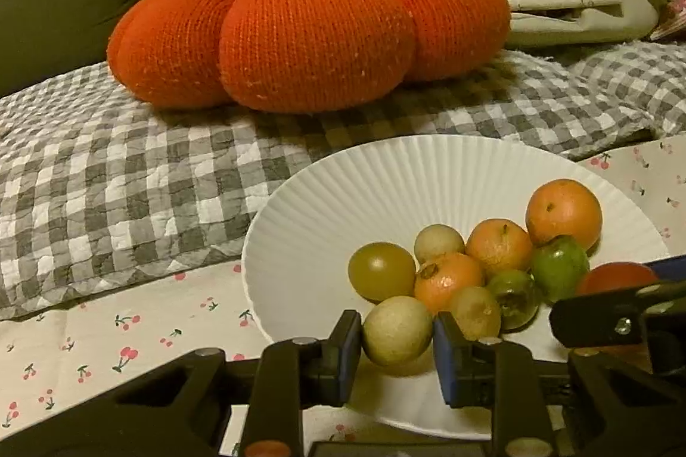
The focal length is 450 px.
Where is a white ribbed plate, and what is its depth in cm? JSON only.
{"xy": [452, 180], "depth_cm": 27.4}
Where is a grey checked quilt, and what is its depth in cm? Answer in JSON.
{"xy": [105, 174], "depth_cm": 24.5}
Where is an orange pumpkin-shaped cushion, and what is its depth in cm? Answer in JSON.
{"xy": [313, 25], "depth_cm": 23.9}
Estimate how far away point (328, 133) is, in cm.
29.2
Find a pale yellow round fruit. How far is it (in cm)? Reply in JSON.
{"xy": [397, 338], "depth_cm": 13.9}
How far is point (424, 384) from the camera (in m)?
0.15
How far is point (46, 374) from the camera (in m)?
0.18
